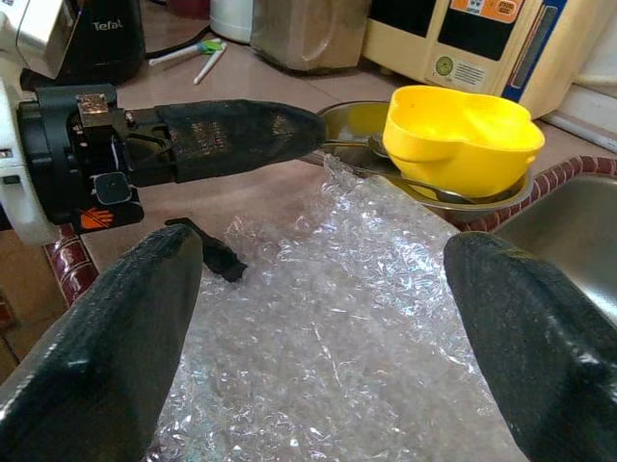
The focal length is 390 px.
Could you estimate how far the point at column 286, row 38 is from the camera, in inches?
17.0
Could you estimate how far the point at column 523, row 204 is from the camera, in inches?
12.7
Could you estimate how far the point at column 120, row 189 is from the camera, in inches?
5.9
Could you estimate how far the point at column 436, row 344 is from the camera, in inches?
5.6
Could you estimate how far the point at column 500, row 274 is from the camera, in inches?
3.0
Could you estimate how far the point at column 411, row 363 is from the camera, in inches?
5.4
